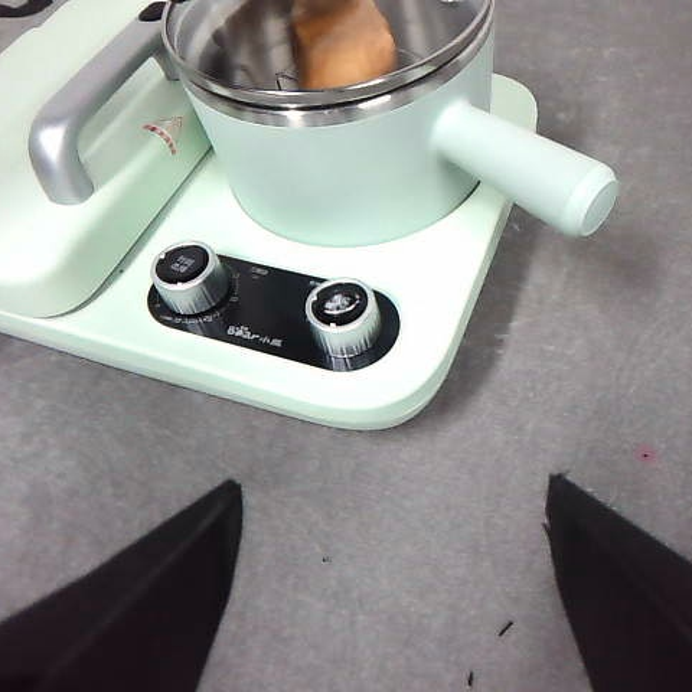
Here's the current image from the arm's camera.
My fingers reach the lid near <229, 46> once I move 88 millimeters left, 94 millimeters up and 285 millimeters forward.
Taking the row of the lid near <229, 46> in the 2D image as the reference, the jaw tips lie below it.
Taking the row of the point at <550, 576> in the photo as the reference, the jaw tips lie above it.
